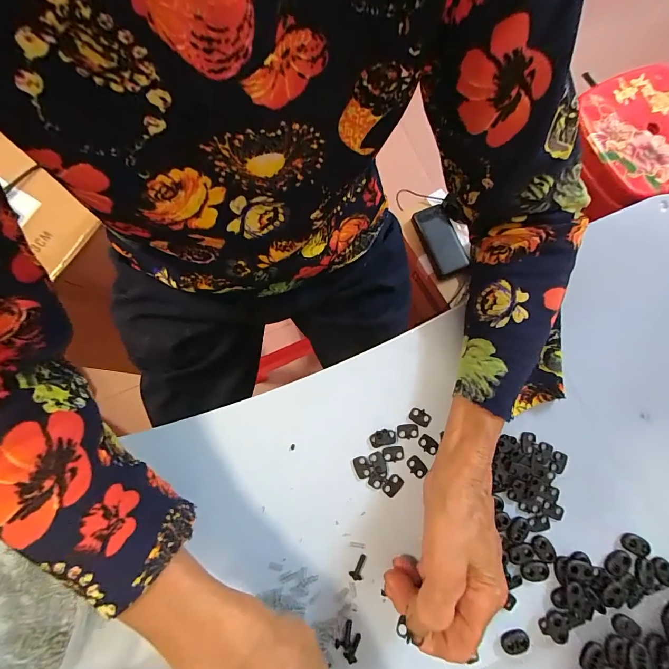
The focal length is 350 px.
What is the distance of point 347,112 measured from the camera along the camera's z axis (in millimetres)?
229

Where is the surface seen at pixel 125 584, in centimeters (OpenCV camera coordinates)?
(-11.5, 13.7, 18.9)

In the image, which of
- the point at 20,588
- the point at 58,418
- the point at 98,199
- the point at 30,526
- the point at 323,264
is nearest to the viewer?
the point at 30,526

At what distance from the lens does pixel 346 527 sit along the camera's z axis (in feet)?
0.96

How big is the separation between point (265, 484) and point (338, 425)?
81 millimetres

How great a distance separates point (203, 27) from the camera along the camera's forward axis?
15.2 cm

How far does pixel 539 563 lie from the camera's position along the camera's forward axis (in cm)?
28.3

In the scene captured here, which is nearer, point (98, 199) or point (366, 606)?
point (98, 199)

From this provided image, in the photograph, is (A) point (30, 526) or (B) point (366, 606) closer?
(A) point (30, 526)

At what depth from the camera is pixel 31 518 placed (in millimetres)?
180

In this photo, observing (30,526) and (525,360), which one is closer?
(30,526)

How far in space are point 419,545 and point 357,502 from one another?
0.198 feet

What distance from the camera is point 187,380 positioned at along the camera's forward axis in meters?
0.48

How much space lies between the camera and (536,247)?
0.26 meters

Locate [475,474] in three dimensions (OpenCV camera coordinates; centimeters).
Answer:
(9.7, 9.6, 23.8)

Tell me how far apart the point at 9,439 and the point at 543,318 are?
1.146 feet

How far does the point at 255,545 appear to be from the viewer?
28.8 centimetres

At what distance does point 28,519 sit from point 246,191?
0.820 ft

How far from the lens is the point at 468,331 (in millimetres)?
291

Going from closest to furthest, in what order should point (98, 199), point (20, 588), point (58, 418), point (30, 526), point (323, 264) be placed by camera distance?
point (30, 526) → point (58, 418) → point (98, 199) → point (20, 588) → point (323, 264)

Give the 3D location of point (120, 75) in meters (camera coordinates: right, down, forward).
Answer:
(-0.114, -0.137, 0.183)

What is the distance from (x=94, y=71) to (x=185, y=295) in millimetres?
267

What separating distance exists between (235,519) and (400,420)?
0.536ft
